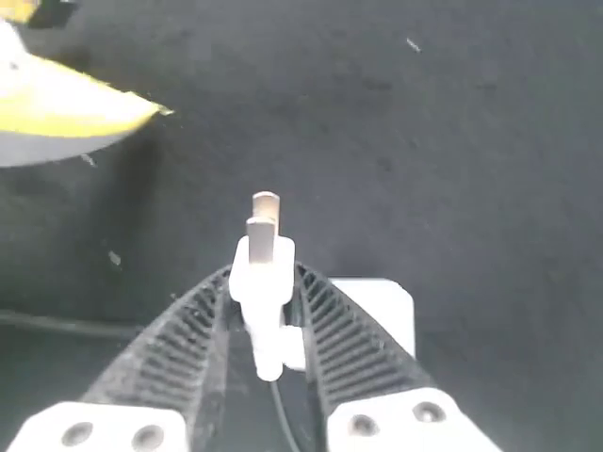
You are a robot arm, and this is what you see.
Distance from the surface at (508,391) to the surface at (44,408) in metres? Roughly is fine.
=> 0.18
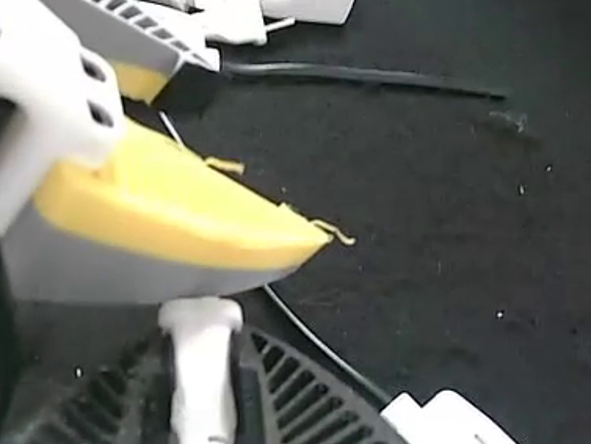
Distance from the surface at (276,124) to the surface at (463,146) in metres? Roughly is fine.
=> 0.08
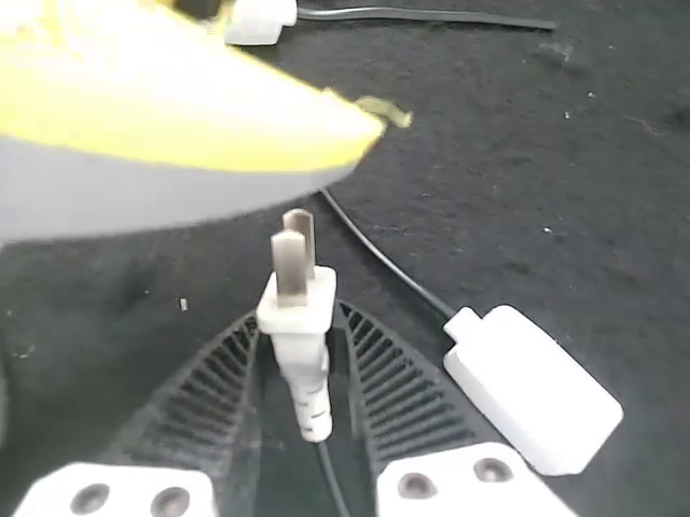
Distance from the surface at (308,197) to the surface at (579,284) in metres? Roughly is fine.
=> 0.11
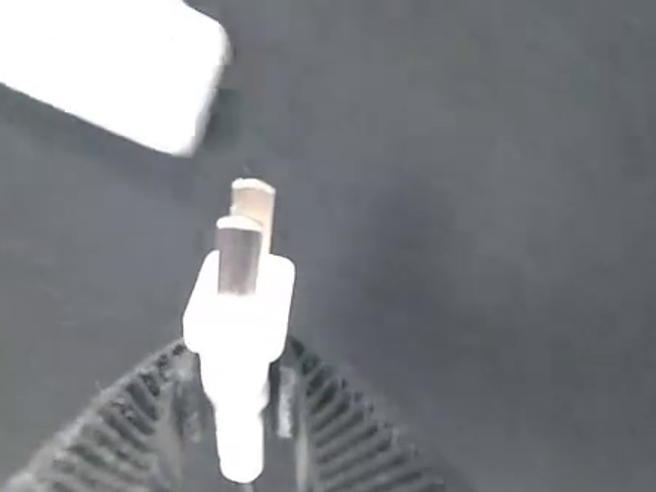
Distance from the surface at (322,92) to the surface at (491,263) in metres? Roughly is fine.
=> 0.06
